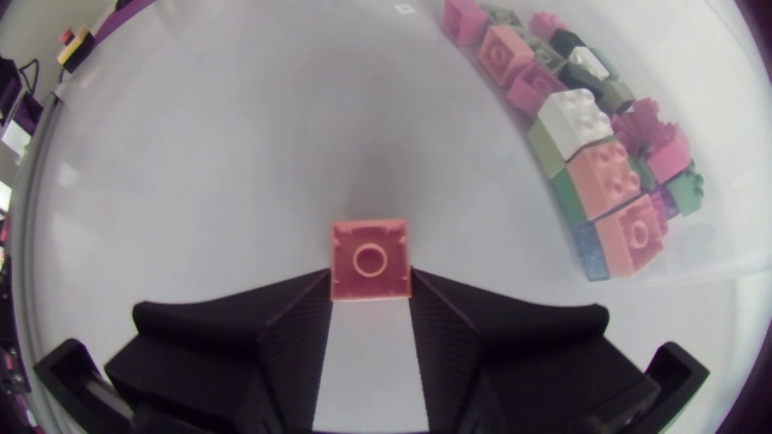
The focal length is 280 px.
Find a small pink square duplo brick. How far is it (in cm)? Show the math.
Location: (368, 241)
Edge pixels: (368, 221), (371, 298)
Span in the image = √((371 - 368)² + (298 - 221)²) = 77 px
Actual span ≈ 2.9 cm
Distance = focal length × actual span / span in the image = 280 × 2.9 / 77 = 10.5 cm
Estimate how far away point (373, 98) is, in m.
0.16
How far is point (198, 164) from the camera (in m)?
0.14
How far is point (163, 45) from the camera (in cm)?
20.0
